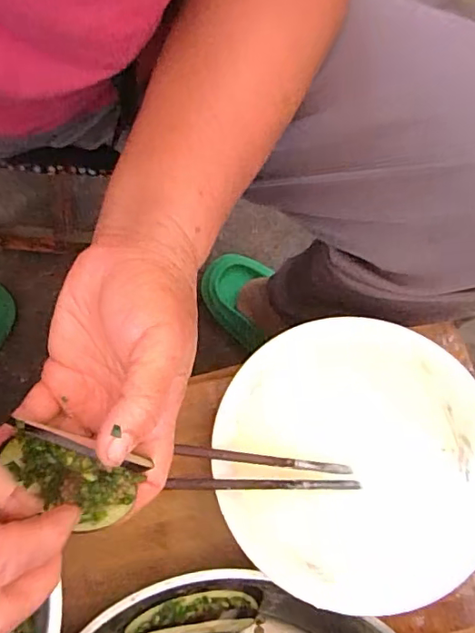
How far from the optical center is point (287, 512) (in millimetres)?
360

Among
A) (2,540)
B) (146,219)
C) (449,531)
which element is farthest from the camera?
(449,531)

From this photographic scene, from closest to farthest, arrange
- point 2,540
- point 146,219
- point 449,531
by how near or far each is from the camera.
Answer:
point 2,540, point 146,219, point 449,531

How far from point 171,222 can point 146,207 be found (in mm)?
17

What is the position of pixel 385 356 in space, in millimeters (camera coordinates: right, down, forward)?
(102, 31, 396)

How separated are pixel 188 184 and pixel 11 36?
11.1 cm

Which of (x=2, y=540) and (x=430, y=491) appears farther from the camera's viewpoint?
(x=430, y=491)

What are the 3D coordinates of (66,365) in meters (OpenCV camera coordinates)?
(-0.094, 0.027, 0.270)

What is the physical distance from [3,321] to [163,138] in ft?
1.55

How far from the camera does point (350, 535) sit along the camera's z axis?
365mm

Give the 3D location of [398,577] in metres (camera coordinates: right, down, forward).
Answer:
(0.101, 0.172, 0.346)

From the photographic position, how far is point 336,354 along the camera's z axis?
0.40 m

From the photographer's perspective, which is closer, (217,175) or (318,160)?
(217,175)

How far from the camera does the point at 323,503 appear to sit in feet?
1.23

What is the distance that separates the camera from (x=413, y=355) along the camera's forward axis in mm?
395

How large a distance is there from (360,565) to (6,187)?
66.5cm

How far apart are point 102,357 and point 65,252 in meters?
0.49

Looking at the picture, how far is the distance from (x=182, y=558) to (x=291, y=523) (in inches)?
3.59

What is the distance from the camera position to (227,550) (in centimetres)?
39.1

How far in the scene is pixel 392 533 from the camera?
0.36 m

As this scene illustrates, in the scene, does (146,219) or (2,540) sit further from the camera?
(146,219)

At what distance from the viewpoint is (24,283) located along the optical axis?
71.1cm

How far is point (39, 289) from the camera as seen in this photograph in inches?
28.01
